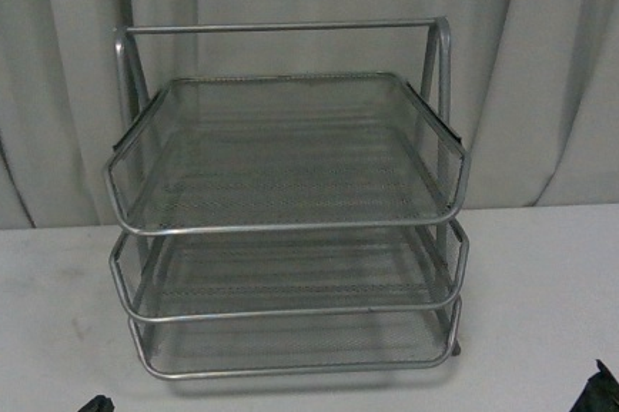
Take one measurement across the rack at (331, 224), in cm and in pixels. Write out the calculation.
Actual size ≈ 24.6 cm
Edge pixels: (112, 204), (464, 193)
Apparent size = √((464 - 112)² + (204 - 193)²) = 352 px
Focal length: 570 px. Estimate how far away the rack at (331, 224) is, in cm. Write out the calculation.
Depth = focal length × actual size / apparent size = 570 × 24.6 / 352 = 39.8 cm
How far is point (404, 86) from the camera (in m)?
0.633
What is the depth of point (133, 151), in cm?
47.7
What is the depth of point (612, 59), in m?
0.633
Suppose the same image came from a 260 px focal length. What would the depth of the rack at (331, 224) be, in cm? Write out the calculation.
Depth = focal length × actual size / apparent size = 260 × 24.6 / 352 = 18.2 cm
